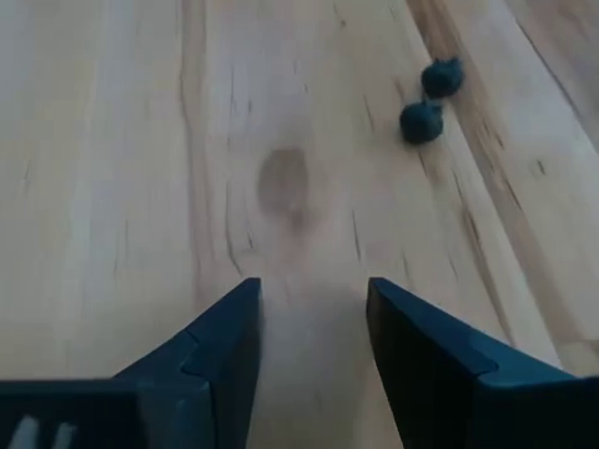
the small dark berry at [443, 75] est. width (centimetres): 1.4
